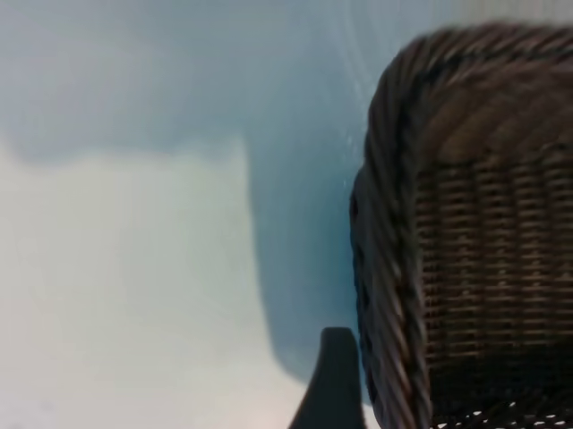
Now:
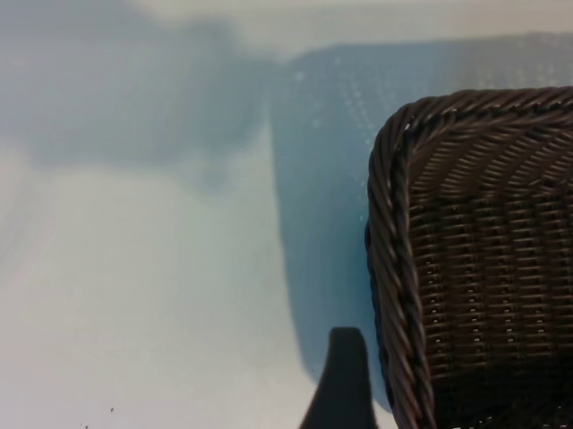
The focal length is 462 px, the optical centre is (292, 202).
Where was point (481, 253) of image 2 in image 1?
[480, 227]
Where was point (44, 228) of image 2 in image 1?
out of view
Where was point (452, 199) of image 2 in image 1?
[453, 163]
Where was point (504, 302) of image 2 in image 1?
[502, 284]
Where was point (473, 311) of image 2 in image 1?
[466, 294]
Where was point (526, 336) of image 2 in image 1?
[523, 322]
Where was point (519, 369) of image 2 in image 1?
[513, 359]
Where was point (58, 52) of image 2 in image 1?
out of view
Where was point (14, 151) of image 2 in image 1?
out of view
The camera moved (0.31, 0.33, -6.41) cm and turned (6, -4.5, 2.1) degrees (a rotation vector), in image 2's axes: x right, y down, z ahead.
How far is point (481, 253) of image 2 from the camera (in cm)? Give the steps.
In image 1: (480, 227)
Lens distortion: small
Without the rotation = (480, 227) rotated by (-6, 4.5, -2.1) degrees = (528, 270)
Disparity in x = 528 - 481 = 47 px
Pixels from centre = 528 - 292 = 236 px
Depth = (focal length × move right - pixels from centre × move ahead) / disparity = (462 × 0.31 - 236 × (-6.41)) / 47 = (143.22 - (-1512.76)) / 47 = 1655.98 / 47 = 35.2 cm
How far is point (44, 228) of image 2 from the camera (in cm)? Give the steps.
In image 1: out of view, so can't triangulate
Depth ≈ 29.5 cm
